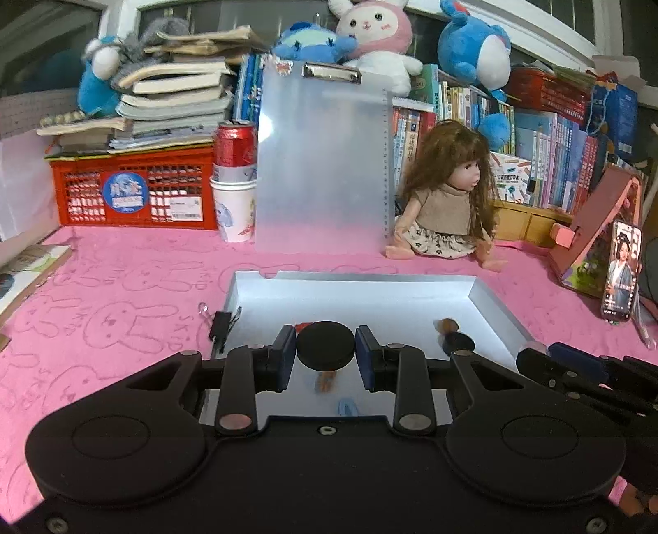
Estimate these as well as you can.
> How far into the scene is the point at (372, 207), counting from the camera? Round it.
49cm
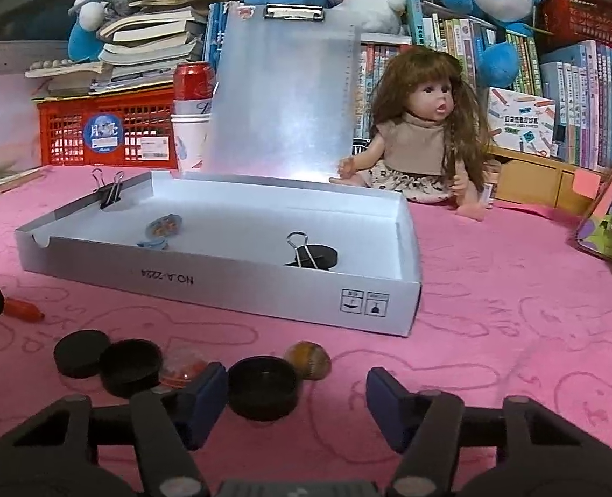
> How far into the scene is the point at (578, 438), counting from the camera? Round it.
6cm
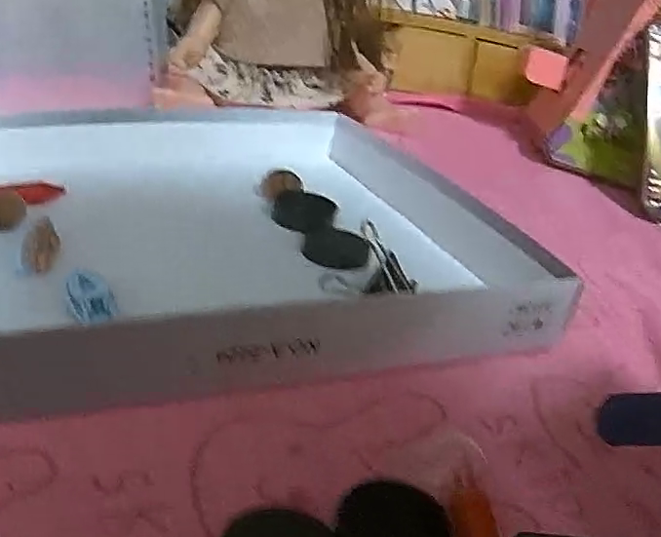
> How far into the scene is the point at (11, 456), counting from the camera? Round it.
20cm
